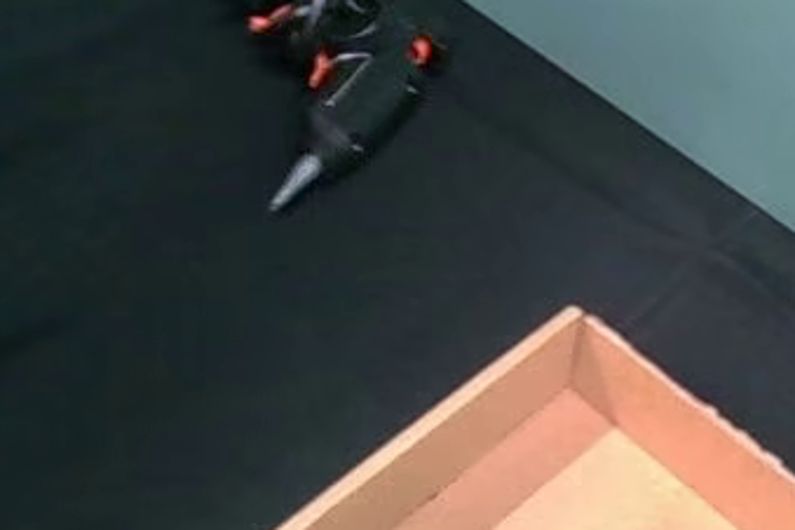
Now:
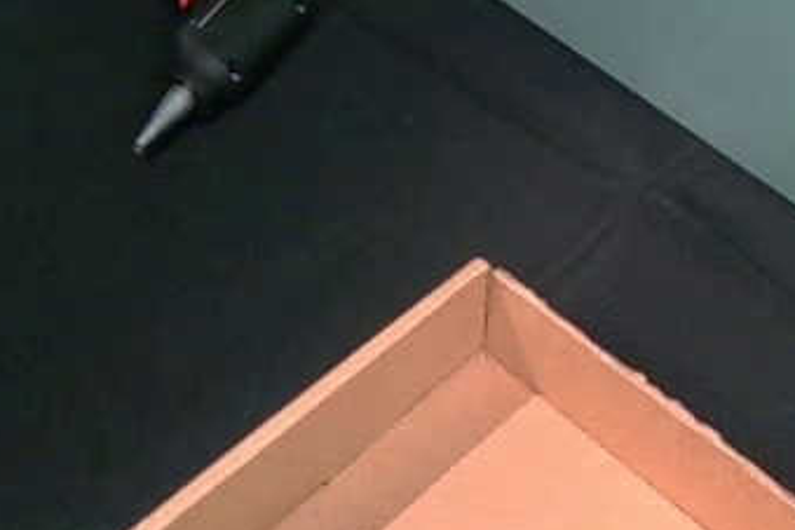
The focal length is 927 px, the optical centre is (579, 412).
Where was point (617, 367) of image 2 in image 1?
[692, 401]
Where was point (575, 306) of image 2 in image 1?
[648, 350]
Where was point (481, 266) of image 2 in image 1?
[575, 312]
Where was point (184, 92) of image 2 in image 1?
[313, 159]
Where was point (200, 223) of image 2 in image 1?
[324, 272]
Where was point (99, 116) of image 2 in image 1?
[239, 178]
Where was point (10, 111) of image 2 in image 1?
[165, 173]
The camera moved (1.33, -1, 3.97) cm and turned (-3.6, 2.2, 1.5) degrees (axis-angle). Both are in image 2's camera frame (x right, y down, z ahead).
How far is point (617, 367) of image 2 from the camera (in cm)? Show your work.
In image 1: (692, 401)
Lens distortion: small
Corrected for the turn = (692, 401) rotated by (3.6, -2.2, -1.5) degrees = (655, 340)
Shift in x = 655 − 617 = 38 px
Pixels from centre = 655 − 579 = 76 px
Depth = (focal length × move right − pixels from centre × move ahead) / shift = (927 × 1.33 − 76 × 3.97) / 38 = (1232.91 − 301.72) / 38 = 931.19 / 38 = 24.5 cm
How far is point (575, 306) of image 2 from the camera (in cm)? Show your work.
In image 1: (648, 350)
Lens distortion: small
Corrected for the turn = (648, 350) rotated by (3.6, -2.2, -1.5) degrees = (610, 290)
Shift in x = 610 − 575 = 35 px
Pixels from centre = 610 − 579 = 31 px
Depth = (focal length × move right − pixels from centre × move ahead) / shift = (927 × 1.33 − 31 × 3.97) / 35 = (1232.91 − 123.07) / 35 = 1109.84 / 35 = 31.7 cm
